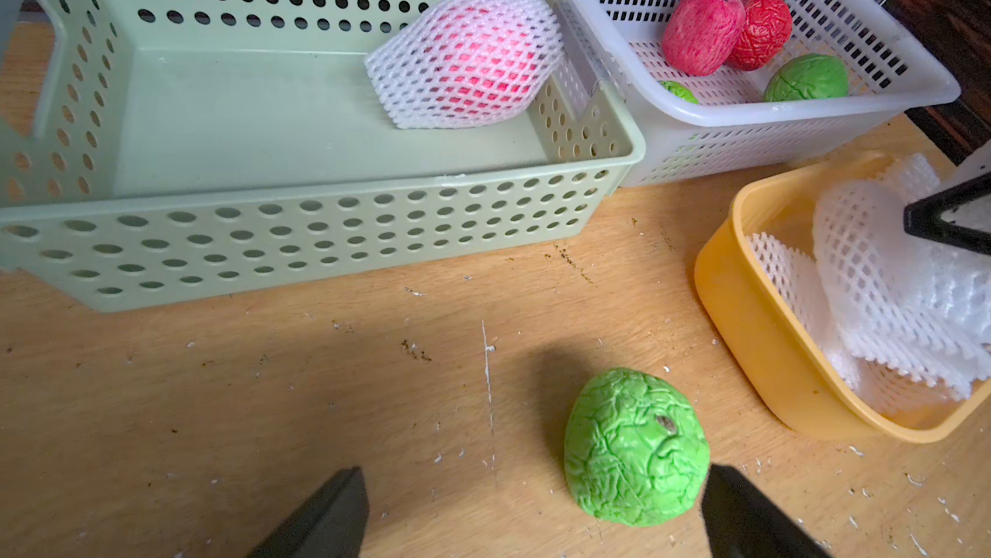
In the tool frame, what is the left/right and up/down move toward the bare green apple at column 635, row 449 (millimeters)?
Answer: 45 millimeters to the right / 52 millimeters down.
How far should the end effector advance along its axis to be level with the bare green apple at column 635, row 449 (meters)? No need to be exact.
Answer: Approximately 0.05 meters.
